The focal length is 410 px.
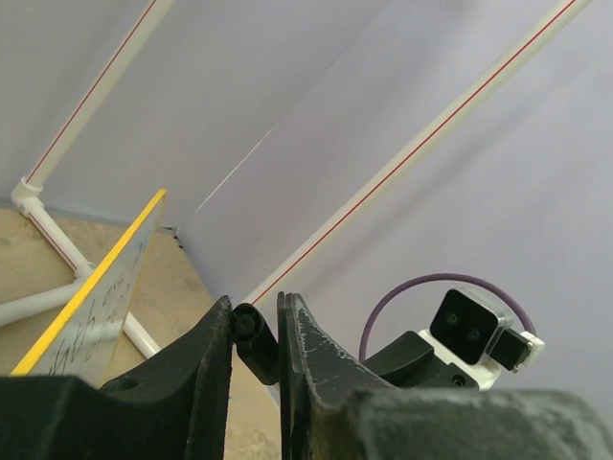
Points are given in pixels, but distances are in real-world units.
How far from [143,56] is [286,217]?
427 mm

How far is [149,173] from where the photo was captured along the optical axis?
0.810 meters

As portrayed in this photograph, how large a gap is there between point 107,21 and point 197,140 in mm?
301

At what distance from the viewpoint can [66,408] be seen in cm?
3.1

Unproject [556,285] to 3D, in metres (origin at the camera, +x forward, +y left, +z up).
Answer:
(0.673, -0.398, -0.088)

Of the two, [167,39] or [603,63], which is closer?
[167,39]

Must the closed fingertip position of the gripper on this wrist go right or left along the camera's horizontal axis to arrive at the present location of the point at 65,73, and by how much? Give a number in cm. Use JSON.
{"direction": "left", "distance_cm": 32.6}

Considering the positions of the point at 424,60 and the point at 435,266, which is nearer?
the point at 435,266

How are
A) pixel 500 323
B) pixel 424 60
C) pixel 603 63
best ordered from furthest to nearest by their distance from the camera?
pixel 424 60, pixel 603 63, pixel 500 323

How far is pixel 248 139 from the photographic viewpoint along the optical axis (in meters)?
0.921

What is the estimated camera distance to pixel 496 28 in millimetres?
760

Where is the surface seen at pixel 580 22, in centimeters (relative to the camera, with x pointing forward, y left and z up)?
(70.0, -45.3, 34.2)

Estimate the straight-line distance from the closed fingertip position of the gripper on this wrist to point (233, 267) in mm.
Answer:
817

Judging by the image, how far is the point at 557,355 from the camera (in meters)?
0.660

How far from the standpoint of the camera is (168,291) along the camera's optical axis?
788 mm

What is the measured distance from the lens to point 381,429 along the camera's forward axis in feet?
0.102

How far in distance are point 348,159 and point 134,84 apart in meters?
0.427

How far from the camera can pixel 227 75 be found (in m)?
0.743

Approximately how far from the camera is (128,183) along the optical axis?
796mm

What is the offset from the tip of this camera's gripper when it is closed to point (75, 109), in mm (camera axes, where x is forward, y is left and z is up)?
(429, 319, 199)

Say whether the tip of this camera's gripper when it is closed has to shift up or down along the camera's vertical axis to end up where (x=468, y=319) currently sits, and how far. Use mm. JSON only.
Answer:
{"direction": "down", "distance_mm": 36}

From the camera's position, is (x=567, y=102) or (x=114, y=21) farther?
(x=567, y=102)

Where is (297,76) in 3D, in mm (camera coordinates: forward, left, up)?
(862, 20, 321)

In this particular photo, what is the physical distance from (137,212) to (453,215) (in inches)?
25.30

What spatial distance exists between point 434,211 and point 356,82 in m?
0.318

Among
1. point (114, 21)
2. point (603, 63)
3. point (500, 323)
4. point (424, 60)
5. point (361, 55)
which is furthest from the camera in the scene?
point (361, 55)

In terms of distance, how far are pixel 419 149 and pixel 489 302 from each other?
0.771ft
